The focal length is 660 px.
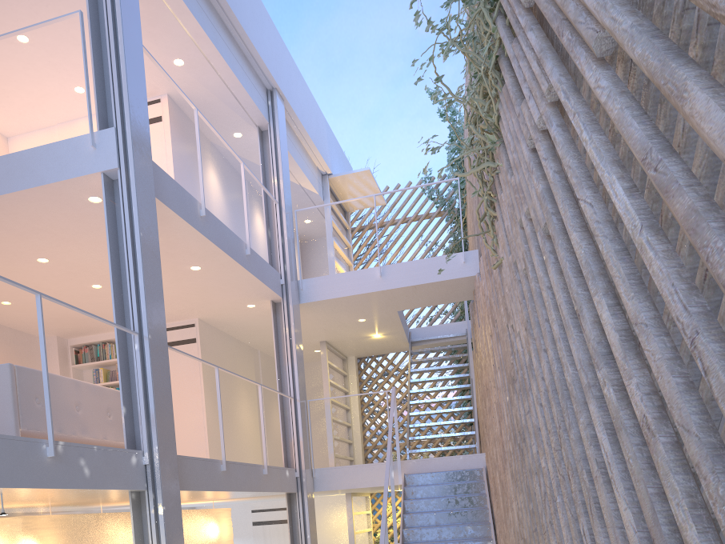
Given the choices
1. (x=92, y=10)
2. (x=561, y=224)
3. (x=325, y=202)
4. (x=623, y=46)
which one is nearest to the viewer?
(x=623, y=46)

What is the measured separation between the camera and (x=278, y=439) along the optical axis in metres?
6.06

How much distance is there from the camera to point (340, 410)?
615 cm

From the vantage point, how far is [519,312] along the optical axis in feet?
6.64

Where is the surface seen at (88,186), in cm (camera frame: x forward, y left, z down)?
(319, 118, -34)

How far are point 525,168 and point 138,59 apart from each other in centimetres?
208

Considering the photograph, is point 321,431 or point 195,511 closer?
point 195,511

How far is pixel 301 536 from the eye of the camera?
13.9 ft

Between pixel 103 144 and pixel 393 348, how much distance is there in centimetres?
372

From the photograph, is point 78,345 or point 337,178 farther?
point 337,178

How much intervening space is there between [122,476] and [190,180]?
8.81 ft

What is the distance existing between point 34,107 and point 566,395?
441 centimetres

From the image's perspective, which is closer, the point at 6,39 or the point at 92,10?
the point at 92,10

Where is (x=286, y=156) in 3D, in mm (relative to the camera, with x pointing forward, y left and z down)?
(5199, 525, -735)

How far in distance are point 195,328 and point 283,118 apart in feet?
5.08

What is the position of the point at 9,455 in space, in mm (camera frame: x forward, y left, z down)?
(1977, 1096, 531)

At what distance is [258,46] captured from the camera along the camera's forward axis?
4931mm

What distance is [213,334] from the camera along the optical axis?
17.1 feet

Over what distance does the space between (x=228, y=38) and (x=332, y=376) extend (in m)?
2.62

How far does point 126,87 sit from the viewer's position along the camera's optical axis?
316cm

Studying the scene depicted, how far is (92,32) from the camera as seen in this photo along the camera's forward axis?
3293 millimetres

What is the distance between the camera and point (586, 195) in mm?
1127

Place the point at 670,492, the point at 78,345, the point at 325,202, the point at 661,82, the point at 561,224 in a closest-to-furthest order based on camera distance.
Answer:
the point at 670,492 < the point at 661,82 < the point at 561,224 < the point at 78,345 < the point at 325,202
